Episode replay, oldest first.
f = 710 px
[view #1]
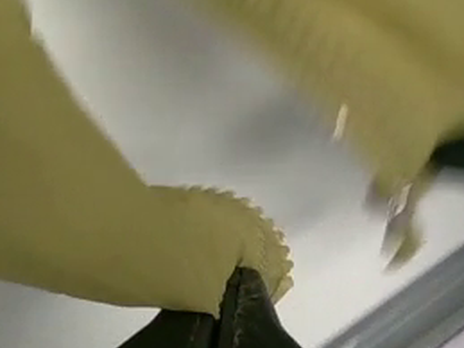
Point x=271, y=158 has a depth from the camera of 292mm.
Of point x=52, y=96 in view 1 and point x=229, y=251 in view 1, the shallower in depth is point x=229, y=251 in view 1.
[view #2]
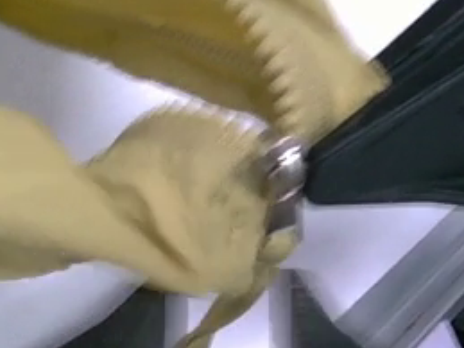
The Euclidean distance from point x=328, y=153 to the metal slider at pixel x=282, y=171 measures 12mm.
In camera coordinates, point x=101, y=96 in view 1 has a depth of 248mm.
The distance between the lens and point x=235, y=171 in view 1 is 285mm.
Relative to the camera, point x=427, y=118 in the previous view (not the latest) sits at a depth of 157mm.
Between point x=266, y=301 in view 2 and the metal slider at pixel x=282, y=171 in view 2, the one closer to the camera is the metal slider at pixel x=282, y=171 in view 2.
